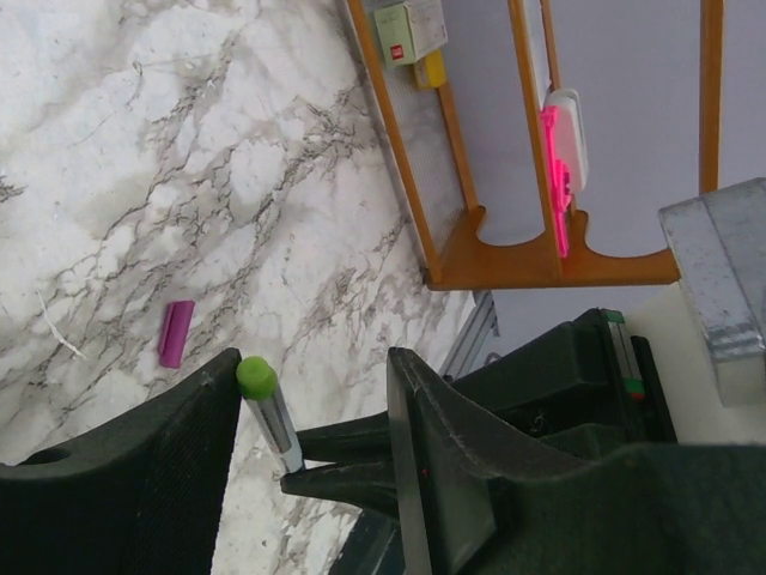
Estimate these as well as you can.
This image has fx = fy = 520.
Prompt: How far into the scene is the lime-capped pen, counting from the camera? Round it. Answer in a sentence.
Response: The lime-capped pen has a depth from the camera of 5 inches.

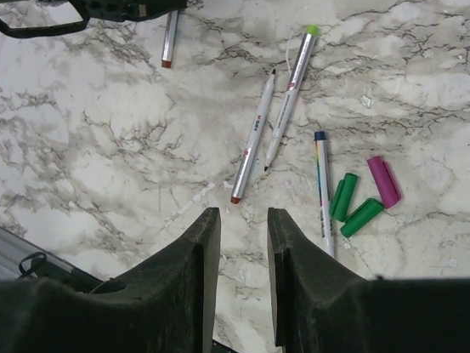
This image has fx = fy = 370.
Prompt: How far into the scene is the magenta cap, counting from the camera? Round it. Answer in a sentence.
Response: The magenta cap has a depth from the camera of 11 inches.

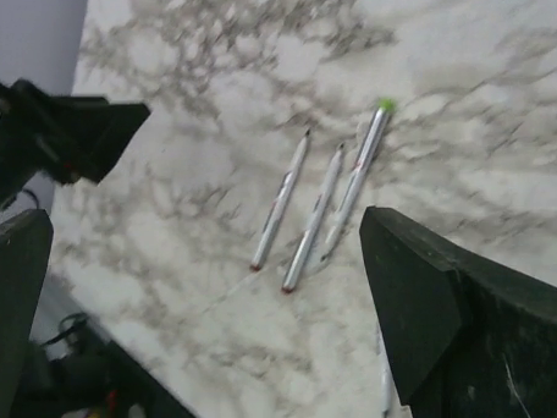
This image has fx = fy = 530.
Prompt: How far into the scene is the pen at pixel (315, 221), counting from the camera? Round it. Answer in a sentence.
Response: The pen at pixel (315, 221) has a depth from the camera of 17 inches.

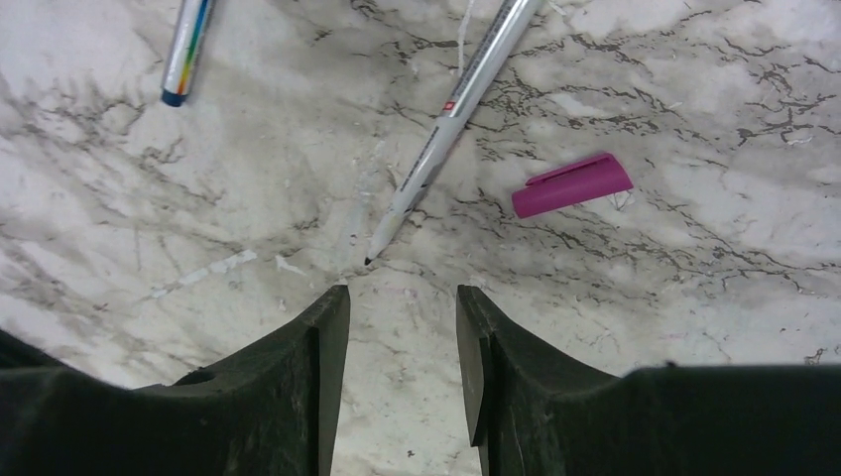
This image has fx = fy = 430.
Prompt: How far into the scene is the magenta cap, counting from the camera? Round it. Answer in a sentence.
Response: The magenta cap has a depth from the camera of 6 inches.

